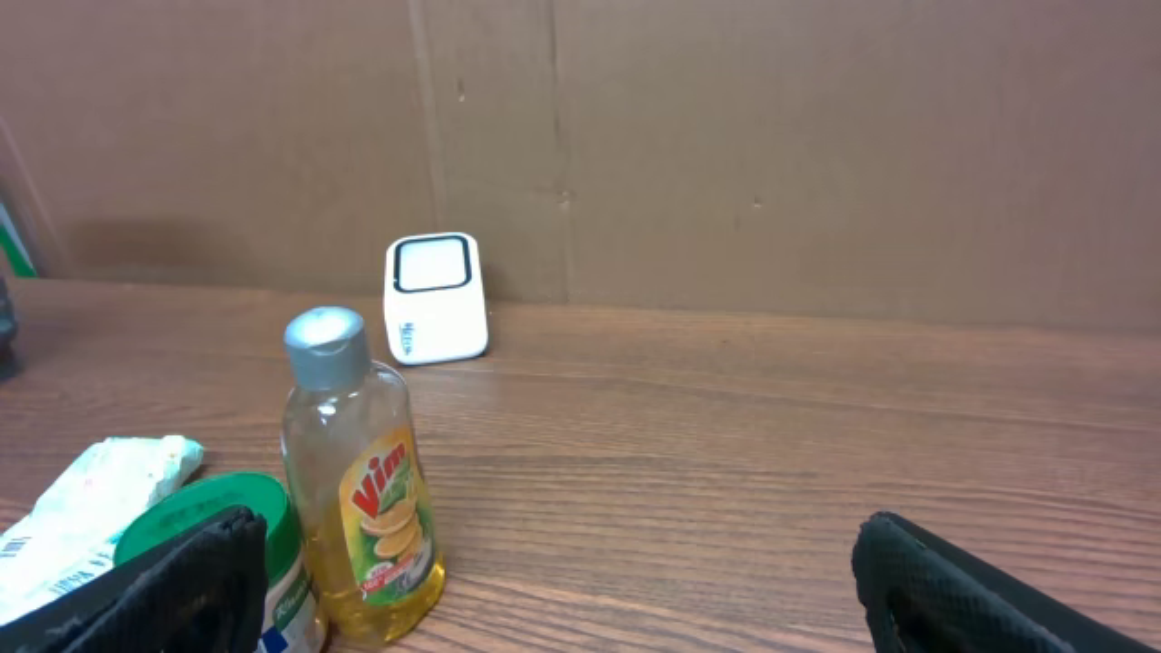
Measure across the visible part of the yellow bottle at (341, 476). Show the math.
Physical size ≈ 5.5 cm
Edges: (291, 487), (418, 460)
Size in pixels = sqrt((418 - 291)^2 + (487 - 460)^2) = 130 px
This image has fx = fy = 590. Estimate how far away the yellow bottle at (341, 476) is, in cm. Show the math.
Depth = focal length * physical size / size in pixels = 590 * 5.5 / 130 = 25.0 cm
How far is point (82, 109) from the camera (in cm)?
72.2
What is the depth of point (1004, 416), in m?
0.429
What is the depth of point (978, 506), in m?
0.351
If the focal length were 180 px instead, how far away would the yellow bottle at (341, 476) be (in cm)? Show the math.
Depth = focal length * physical size / size in pixels = 180 * 5.5 / 130 = 7.6 cm
